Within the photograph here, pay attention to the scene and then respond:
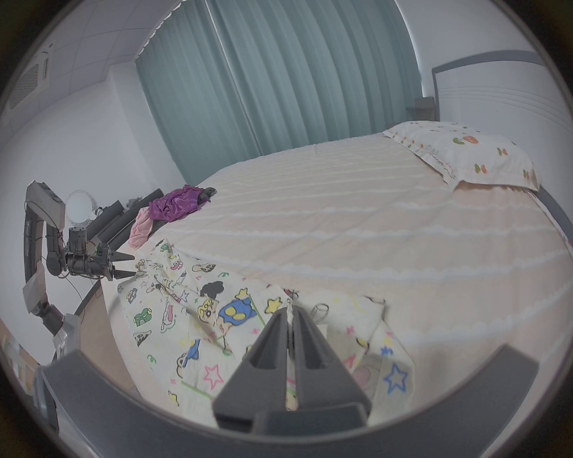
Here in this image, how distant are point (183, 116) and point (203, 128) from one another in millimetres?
407

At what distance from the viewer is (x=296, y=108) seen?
46.66 inches

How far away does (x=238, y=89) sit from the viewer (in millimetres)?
1177

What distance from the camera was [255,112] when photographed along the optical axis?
4.273 ft

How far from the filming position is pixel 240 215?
17.07 inches

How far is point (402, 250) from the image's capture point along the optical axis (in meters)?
0.187

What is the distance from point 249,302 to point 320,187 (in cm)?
35.7

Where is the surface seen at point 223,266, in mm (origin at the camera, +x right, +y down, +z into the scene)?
(-119, 70, 278)

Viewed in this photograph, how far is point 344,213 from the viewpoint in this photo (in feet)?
0.963

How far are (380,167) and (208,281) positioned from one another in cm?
53.8

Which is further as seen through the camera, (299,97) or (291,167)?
(299,97)

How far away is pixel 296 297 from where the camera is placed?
6.31 inches

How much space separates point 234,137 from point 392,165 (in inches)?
66.21

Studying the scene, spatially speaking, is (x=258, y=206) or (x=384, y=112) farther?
(x=384, y=112)

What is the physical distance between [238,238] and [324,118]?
1381mm

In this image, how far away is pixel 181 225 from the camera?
0.551 meters

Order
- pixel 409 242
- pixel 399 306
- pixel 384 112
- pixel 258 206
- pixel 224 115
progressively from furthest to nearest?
pixel 224 115
pixel 384 112
pixel 258 206
pixel 409 242
pixel 399 306

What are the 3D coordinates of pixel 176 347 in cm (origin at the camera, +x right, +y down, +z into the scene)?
(-14.9, 16.0, 14.8)

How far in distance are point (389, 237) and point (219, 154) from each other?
2.062 meters

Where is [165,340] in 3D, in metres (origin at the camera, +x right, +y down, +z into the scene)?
(-0.180, 0.165, 0.159)

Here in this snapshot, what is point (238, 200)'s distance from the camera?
0.547 metres

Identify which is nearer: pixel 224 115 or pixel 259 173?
pixel 259 173

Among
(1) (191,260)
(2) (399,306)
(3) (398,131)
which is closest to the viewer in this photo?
(2) (399,306)
